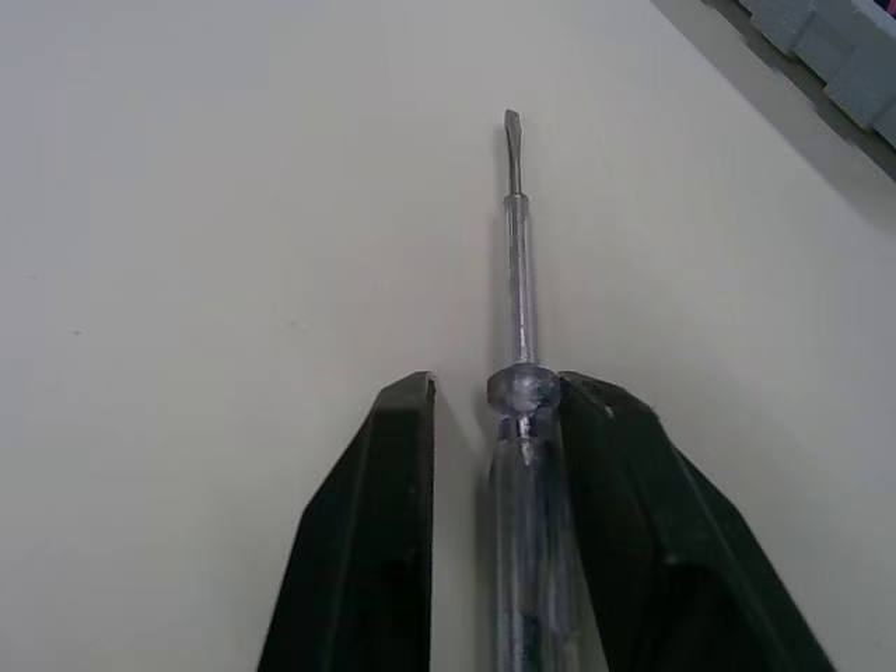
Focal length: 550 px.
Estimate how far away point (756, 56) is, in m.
0.128
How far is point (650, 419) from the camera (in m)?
0.074
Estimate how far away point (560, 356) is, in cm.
10.4
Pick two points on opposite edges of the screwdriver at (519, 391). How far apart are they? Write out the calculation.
Actual size ≈ 1.2 cm
Edge pixels: (487, 392), (559, 390)
Size in the image = √((559 − 487)² + (392 − 390)²) = 72 px
